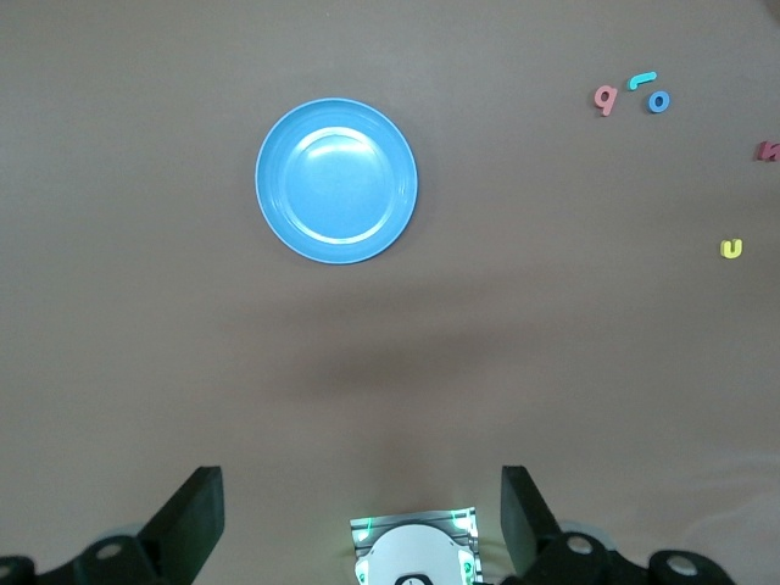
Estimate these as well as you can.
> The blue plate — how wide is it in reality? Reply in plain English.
Something like 19.6 cm.
